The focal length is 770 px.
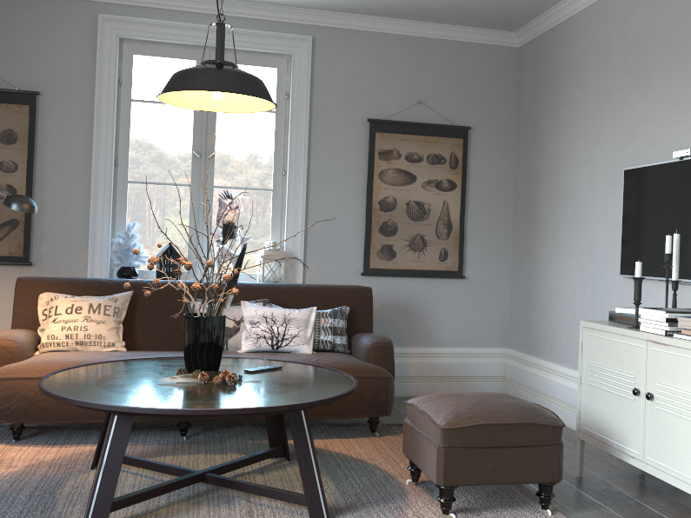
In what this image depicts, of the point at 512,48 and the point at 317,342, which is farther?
the point at 512,48

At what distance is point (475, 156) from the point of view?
5.75 metres

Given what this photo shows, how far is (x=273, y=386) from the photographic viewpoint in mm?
3186

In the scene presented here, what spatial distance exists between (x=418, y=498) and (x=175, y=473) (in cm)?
105

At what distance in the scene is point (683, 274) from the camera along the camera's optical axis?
3.69 m

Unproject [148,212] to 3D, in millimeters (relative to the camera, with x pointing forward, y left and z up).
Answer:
(5339, 1347, 320)

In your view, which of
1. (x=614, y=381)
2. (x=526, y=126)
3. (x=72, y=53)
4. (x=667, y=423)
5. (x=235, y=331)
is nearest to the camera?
(x=667, y=423)

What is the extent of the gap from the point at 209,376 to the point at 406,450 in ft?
3.04

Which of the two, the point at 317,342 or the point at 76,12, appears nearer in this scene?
the point at 317,342

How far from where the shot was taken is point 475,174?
575 centimetres

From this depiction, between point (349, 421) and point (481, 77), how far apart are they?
274cm

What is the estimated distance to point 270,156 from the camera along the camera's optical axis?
18.0 ft

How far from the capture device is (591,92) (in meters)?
4.70

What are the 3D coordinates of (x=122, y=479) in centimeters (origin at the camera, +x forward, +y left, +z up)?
(344, 97, -96)

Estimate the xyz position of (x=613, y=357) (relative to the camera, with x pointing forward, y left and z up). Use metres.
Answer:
(3.42, -1.20, -0.44)

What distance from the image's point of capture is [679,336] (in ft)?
9.96

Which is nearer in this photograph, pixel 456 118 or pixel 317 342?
pixel 317 342

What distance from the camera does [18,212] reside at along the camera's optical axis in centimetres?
510

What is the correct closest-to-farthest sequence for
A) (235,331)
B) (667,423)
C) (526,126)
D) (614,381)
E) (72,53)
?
(667,423) → (614,381) → (235,331) → (72,53) → (526,126)

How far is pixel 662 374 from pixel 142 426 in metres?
2.88

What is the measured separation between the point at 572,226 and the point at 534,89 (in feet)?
3.92

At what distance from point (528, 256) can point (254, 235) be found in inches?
77.7

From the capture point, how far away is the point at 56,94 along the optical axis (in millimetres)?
5165
